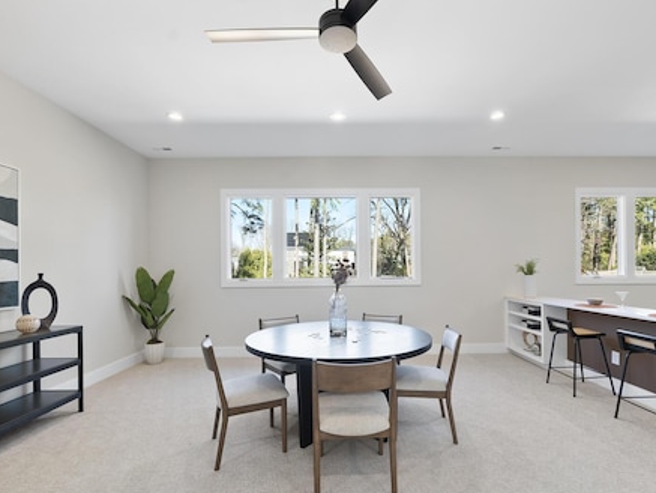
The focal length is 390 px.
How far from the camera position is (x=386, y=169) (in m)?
5.60

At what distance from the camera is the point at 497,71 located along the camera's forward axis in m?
3.09

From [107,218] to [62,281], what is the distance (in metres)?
1.03

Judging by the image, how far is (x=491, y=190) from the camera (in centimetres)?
559

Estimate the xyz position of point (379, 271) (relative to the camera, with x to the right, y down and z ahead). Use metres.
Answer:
(0.76, 0.38, 5.58)

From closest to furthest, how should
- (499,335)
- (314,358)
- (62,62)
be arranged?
(314,358) < (62,62) < (499,335)

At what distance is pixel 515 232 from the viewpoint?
553cm

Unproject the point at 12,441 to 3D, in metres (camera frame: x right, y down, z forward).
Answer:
(-2.29, 1.43, 2.84)

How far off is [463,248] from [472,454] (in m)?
3.52

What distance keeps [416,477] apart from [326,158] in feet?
14.2

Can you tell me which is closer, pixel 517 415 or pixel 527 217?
pixel 517 415

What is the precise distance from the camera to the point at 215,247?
5.57 meters

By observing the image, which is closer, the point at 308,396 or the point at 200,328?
the point at 308,396

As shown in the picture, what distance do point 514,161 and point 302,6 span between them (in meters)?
4.31

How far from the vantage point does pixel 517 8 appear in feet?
7.69

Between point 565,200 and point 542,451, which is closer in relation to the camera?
point 542,451

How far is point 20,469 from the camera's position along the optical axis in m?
2.42

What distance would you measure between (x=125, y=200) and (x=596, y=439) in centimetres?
544

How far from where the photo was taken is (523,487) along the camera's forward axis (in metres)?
2.05

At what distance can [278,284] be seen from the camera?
5.53 metres

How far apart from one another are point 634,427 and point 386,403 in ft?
6.94

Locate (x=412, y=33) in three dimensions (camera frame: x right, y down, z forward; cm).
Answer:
(56, -139, 263)

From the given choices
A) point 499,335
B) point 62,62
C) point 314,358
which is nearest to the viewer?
point 314,358
